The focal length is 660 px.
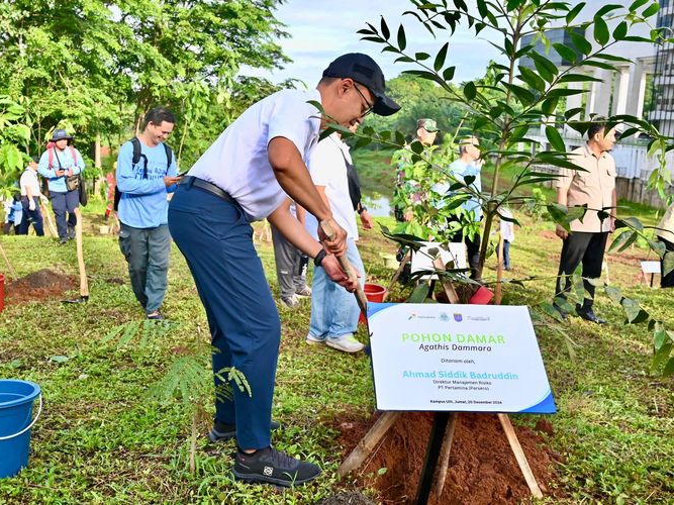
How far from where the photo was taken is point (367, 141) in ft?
8.03

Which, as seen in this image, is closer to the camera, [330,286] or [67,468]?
[67,468]

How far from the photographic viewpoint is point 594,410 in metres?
4.08

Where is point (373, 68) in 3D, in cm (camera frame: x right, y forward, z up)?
(15, 273, 76)

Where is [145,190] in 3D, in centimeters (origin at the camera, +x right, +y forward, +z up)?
(-157, 544, 51)

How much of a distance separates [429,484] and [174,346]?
2921mm

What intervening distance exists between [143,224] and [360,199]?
1973mm

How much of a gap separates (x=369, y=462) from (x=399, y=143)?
4.91 feet

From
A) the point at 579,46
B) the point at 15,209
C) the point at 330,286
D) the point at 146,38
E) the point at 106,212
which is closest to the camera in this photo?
the point at 579,46

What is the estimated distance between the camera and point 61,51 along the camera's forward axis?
53.3 feet

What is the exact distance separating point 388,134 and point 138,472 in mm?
1912

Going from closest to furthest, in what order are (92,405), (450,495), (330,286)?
(450,495) < (92,405) < (330,286)

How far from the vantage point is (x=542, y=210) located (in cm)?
313

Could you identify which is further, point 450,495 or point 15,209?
point 15,209

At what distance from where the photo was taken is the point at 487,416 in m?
3.40

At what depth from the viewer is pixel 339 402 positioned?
3981mm

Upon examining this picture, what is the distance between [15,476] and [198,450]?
2.66ft

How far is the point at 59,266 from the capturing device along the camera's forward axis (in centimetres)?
823

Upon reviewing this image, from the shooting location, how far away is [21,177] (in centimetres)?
1161

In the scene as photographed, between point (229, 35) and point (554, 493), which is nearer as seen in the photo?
point (554, 493)

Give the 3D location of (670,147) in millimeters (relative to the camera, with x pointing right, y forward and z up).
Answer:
(1196, 2356, 375)

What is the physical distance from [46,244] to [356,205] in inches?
227

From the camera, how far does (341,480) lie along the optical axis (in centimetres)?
301
